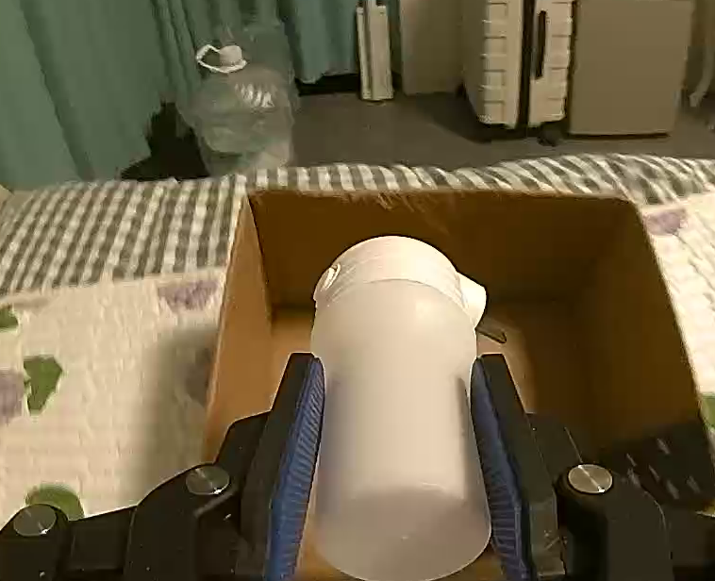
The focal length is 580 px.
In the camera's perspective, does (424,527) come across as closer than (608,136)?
Yes

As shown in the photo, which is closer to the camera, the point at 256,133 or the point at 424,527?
the point at 424,527

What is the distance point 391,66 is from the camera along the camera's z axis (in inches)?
81.79

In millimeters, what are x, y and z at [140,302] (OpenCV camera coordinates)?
(-156, 11, 398)

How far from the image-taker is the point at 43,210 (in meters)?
0.494

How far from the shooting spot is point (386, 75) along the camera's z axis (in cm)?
206.2

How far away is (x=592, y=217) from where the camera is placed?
0.312m

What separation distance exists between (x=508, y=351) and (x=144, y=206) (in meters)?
0.330

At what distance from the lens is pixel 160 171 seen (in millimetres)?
1804

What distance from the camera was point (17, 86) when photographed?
118.1 centimetres

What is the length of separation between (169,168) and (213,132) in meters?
0.398

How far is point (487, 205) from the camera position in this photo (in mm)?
306

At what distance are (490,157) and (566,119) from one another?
288mm

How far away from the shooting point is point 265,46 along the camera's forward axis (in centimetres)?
180.1

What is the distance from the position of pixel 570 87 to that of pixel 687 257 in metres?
1.436

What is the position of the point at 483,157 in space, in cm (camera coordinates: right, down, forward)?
(39.5, -41.3, 176.3)

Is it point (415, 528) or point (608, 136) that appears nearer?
point (415, 528)

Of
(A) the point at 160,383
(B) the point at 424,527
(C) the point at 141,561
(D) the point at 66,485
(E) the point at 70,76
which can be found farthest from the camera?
(E) the point at 70,76

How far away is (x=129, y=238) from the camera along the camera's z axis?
45.5cm

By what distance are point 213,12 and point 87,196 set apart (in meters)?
1.742

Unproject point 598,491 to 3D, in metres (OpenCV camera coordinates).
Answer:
(0.033, 0.029, 0.073)

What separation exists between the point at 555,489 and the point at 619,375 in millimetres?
266

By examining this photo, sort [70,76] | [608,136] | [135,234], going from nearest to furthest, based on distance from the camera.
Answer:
[135,234] < [70,76] < [608,136]
